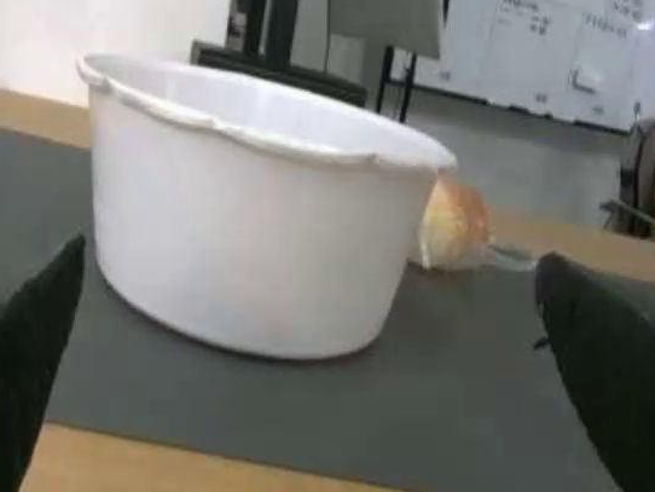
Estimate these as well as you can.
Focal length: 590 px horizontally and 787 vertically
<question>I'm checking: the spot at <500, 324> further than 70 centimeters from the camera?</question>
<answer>no</answer>
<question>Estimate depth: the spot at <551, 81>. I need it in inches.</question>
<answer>117.8</answer>
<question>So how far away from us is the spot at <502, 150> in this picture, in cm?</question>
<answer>324.3</answer>
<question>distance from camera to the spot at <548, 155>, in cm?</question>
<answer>328.9</answer>
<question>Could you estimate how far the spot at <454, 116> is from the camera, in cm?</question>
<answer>315.0</answer>
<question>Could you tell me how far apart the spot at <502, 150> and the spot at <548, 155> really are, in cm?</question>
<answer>25.6</answer>
